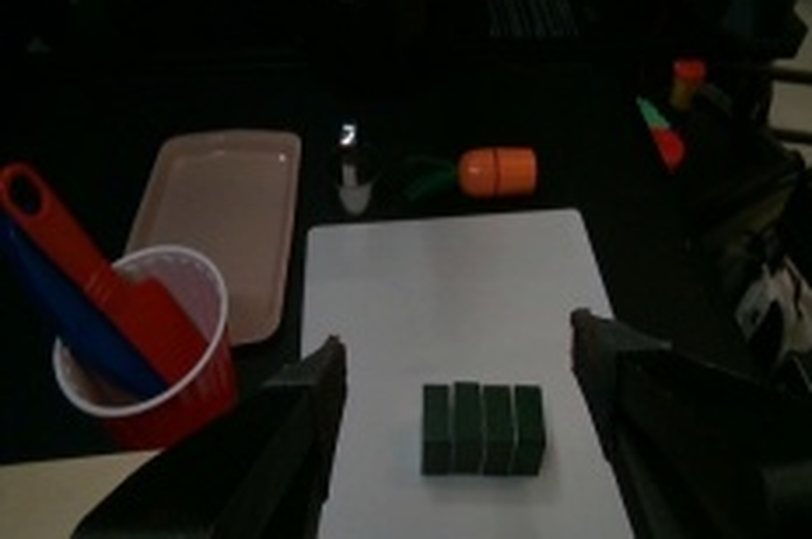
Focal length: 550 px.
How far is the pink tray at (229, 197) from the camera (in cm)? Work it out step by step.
Real size ≈ 14.3 cm
Opposite edges: (133, 222), (290, 242)
Size in pixels = √((290 − 133)² + (242 − 222)²) = 158 px
Distance from the camera = focal length × real size / size in pixels = 550 × 14.3 / 158 = 49.8 cm
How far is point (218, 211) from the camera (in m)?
0.525
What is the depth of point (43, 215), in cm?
29.1
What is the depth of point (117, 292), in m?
0.324
